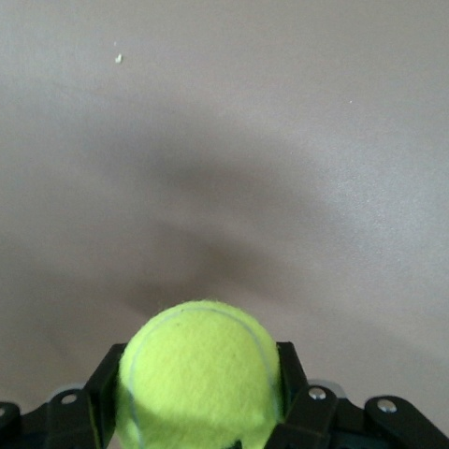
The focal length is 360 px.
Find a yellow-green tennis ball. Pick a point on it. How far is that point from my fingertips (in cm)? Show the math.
Where the fingertips would meet: pixel (202, 357), depth ≈ 16.4 cm
Yellow-green tennis ball: pixel (198, 387), depth ≈ 11.8 cm
Forward = object depth - fingertip depth = 11.8 - 16.4 = -4.6 cm
Right of the fingertips ≈ 0.2 cm
Down from the fingertips ≈ -0.7 cm
Distance = sqrt(forward^2 + right^2 + down^2) = sqrt((-4.6)^2 + 0.2^2 + (-0.7)^2) = 4.7 cm
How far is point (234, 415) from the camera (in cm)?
11.5
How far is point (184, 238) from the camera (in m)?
0.247
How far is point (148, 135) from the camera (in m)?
0.242
